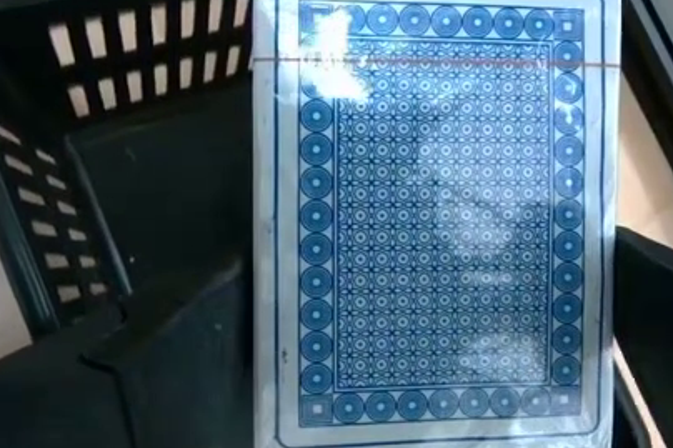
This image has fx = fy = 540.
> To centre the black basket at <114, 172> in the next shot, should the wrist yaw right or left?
Left
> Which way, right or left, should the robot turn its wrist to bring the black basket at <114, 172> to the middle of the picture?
Left
